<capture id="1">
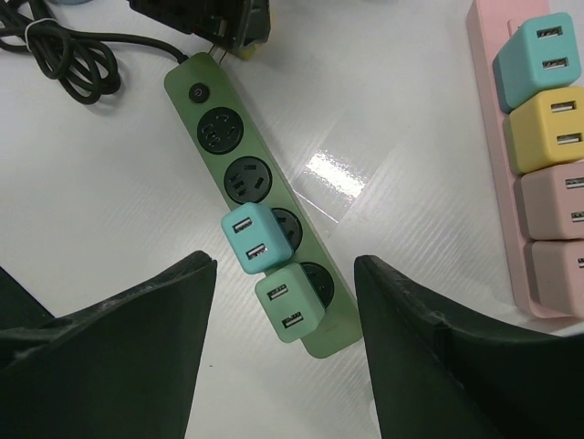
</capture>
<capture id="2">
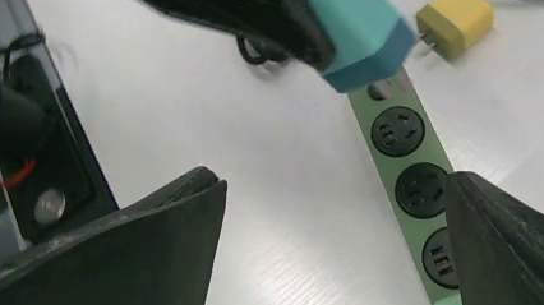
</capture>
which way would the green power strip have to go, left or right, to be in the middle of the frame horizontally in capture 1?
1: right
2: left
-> 1
